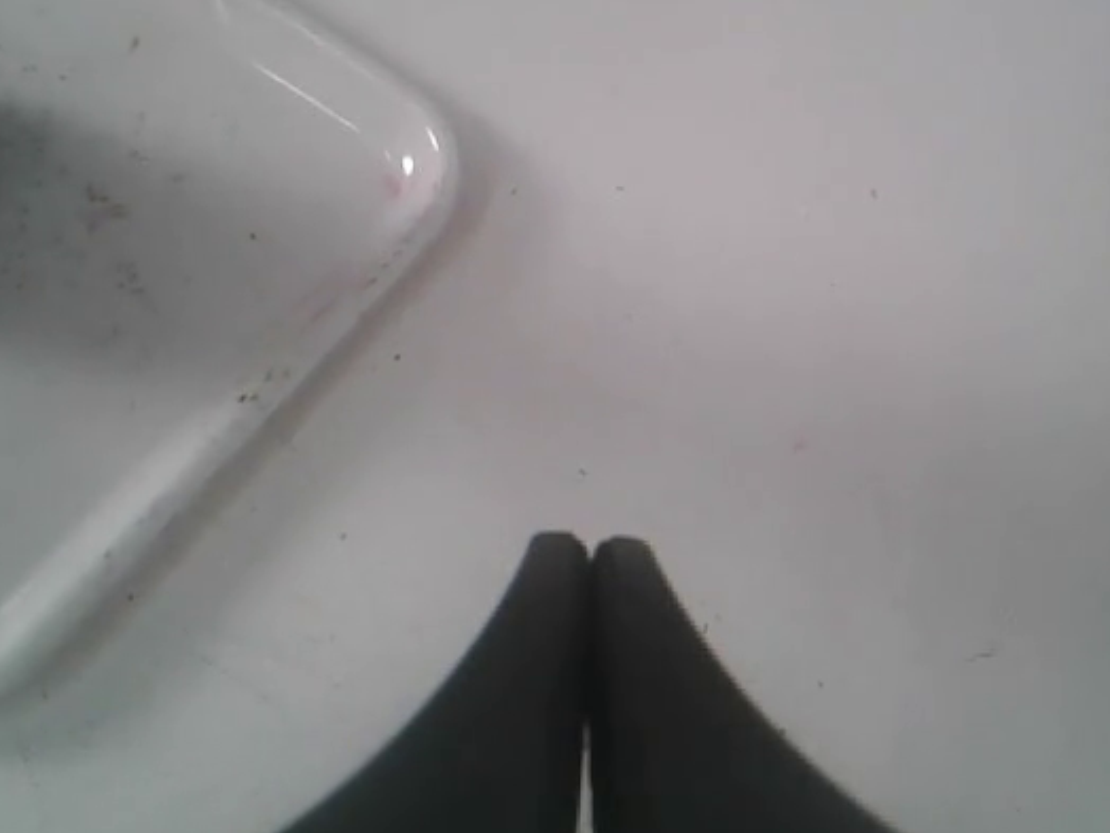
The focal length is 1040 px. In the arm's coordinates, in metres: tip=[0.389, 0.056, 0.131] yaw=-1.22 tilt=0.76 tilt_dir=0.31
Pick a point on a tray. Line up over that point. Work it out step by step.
Tray: at (181, 202)
Going straight down, the gripper lands at: (552, 705)
Error right in the picture ≈ -0.100 m
Error up in the picture ≈ 0.123 m
Picture right, in the arm's axes = (cos(yaw), sin(yaw)) = (cos(-1.22), sin(-1.22)) = (0.344, -0.939)
Picture up, in the arm's axes = (-sin(yaw), cos(yaw)) = (0.939, 0.344)
Move = error right * picture right + error up * picture up = -0.100 * (0.344, -0.939) + 0.123 * (0.939, 0.344) = (0.081, 0.136) m
New position = tip + move = (0.389, 0.056) + (0.081, 0.136) = (0.470, 0.192) m
Length of the move = sqrt(0.081^2 + 0.136^2) = 0.158 m
Lined up before moving (within 0.02 m)? 0.158 >= 0.02, so no
